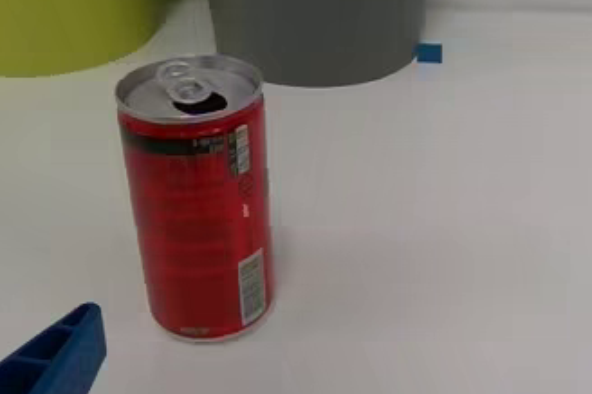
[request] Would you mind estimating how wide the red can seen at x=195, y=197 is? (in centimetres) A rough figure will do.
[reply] 5
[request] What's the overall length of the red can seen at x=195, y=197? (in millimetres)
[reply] 110
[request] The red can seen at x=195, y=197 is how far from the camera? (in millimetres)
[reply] 247
